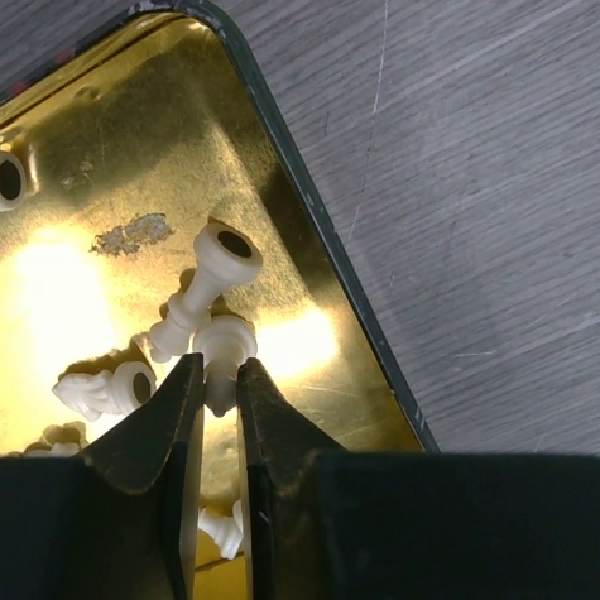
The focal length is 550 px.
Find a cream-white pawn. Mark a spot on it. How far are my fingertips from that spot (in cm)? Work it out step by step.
Where the fingertips would meet: at (218, 369), depth ≈ 14.9 cm
Cream-white pawn: at (226, 253), depth ≈ 13.9 cm
Forward = object depth − fingertip depth = 13.9 − 14.9 = -1.0 cm
Right of the fingertips ≈ 0.2 cm
Down from the fingertips ≈ -3.1 cm
Straight-line distance = √(forward² + right² + down²) = √((-1.0)² + 0.2² + (-3.1)²) = 3.3 cm
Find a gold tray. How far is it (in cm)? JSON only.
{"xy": [140, 126], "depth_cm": 14.4}
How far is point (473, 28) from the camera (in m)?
0.136
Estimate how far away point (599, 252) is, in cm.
15.9
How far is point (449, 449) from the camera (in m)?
0.190
